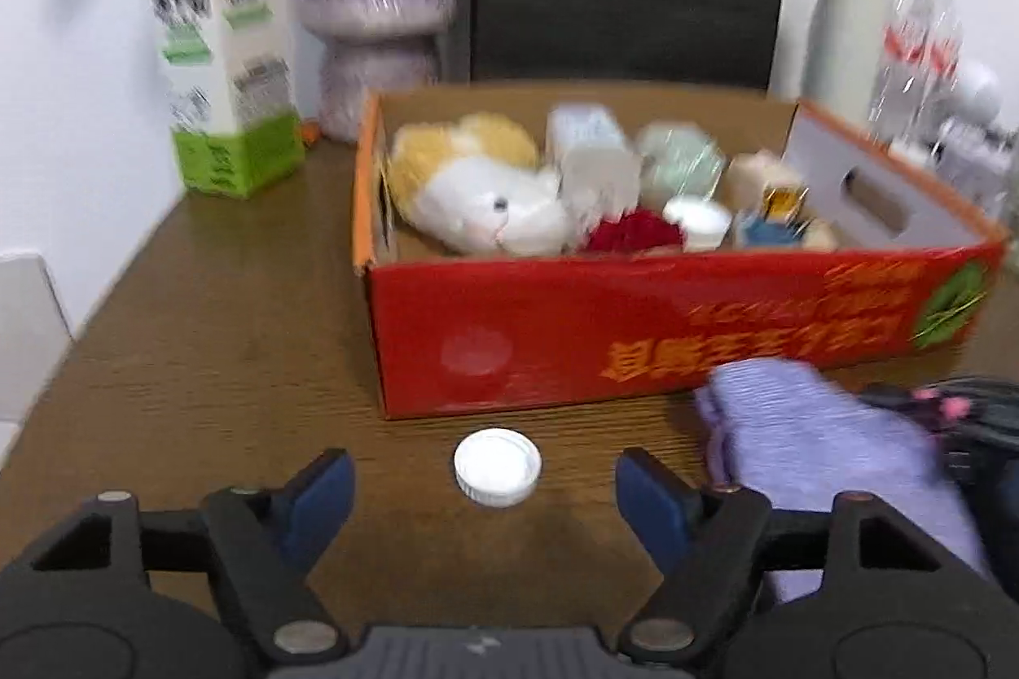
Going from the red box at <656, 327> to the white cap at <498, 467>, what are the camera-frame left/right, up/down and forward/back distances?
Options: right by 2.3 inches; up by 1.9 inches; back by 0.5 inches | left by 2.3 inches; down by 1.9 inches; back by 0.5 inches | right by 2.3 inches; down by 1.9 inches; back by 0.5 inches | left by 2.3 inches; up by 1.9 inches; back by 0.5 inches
left by 2.3 inches; down by 1.9 inches; back by 0.5 inches
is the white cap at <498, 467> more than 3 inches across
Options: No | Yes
No
